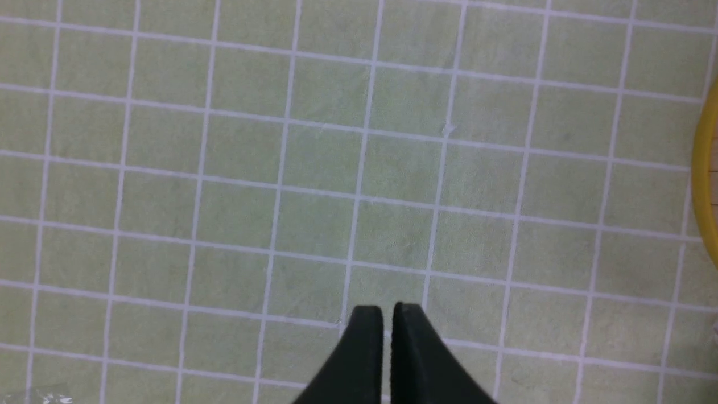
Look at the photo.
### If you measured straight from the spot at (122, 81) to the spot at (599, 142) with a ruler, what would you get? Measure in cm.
About 28.6cm.

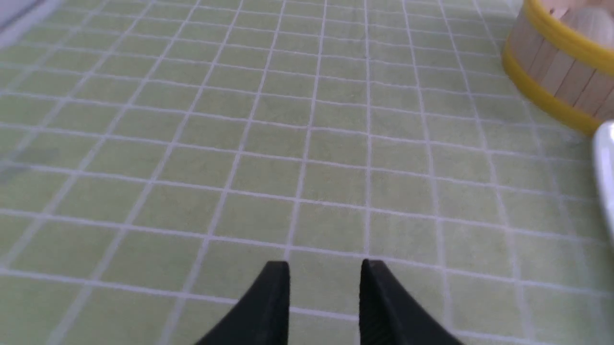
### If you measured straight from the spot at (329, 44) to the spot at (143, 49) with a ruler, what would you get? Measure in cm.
About 18.3cm.

